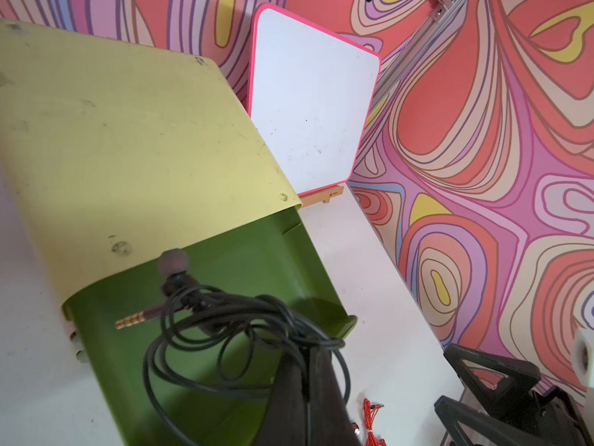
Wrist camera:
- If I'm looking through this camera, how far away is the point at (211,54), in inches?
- About 16.9 inches.
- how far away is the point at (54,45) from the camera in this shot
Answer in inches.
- About 7.5 inches.
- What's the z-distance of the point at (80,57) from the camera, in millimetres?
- About 197 millimetres.
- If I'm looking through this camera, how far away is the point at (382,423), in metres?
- About 0.430 metres.
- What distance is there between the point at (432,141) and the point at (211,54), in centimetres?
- About 53.6 centimetres.
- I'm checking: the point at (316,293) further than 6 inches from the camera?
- Yes.
